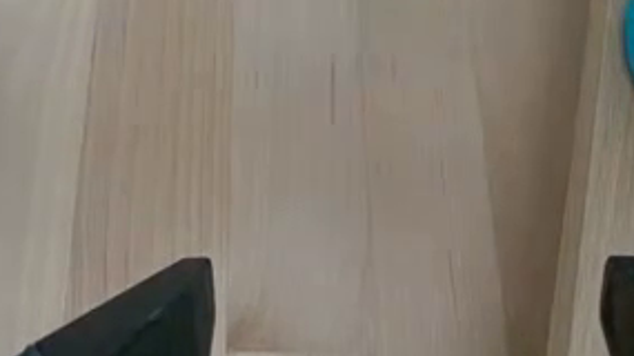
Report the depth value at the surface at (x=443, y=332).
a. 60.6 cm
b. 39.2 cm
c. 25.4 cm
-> c
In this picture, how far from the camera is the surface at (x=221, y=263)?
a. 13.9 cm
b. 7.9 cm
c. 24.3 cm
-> c
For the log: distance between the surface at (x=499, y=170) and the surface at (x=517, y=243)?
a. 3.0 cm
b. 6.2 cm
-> a
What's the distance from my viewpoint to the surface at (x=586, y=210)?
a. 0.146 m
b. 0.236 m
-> b
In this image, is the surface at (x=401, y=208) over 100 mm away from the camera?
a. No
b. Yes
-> b
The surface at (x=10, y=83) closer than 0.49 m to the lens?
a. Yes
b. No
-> a
